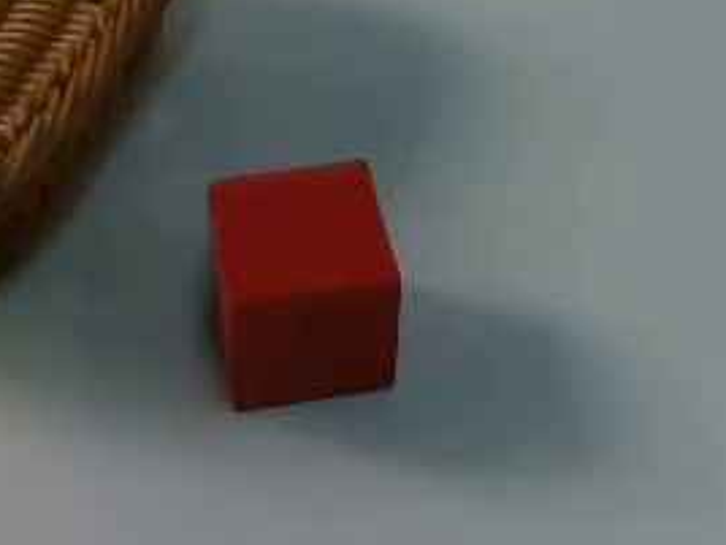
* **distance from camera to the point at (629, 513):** 46.4 centimetres
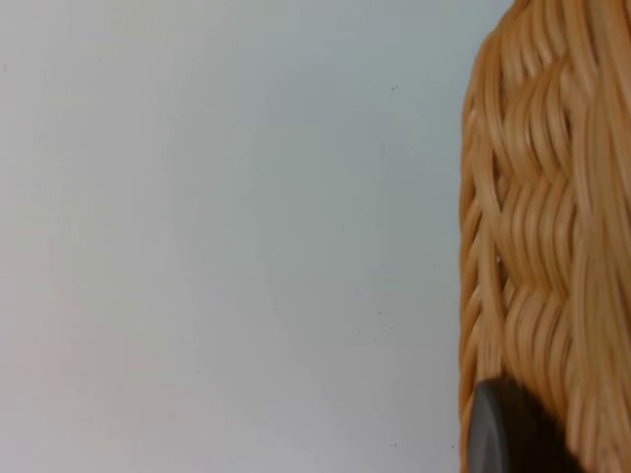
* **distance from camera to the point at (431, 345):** 30.6 centimetres
